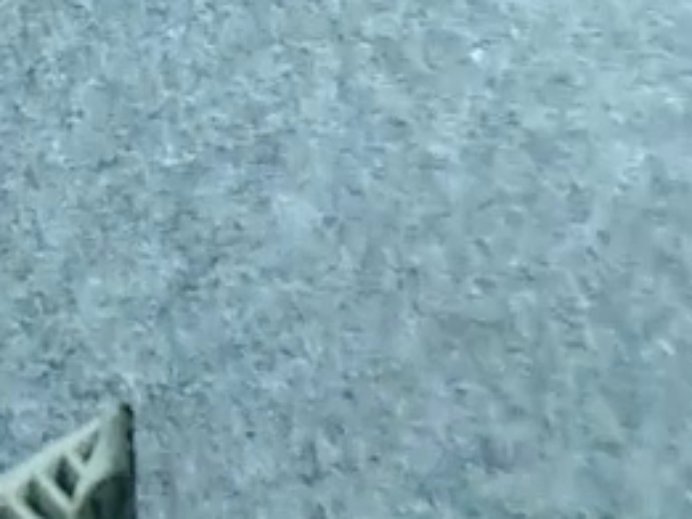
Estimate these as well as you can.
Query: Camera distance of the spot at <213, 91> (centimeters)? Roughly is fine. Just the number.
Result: 19
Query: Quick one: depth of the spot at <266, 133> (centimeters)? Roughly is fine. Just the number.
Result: 19
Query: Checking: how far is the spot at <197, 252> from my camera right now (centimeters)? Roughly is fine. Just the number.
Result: 19
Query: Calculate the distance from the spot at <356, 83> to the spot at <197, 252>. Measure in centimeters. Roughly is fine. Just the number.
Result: 4
